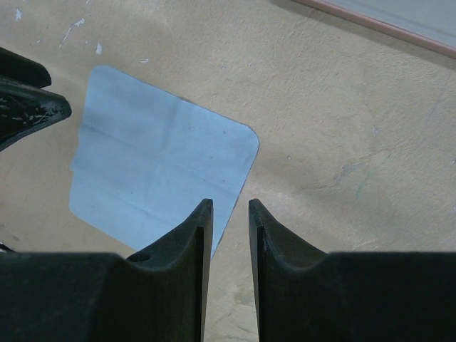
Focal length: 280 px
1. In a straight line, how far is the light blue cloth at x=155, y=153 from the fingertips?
About 0.088 metres
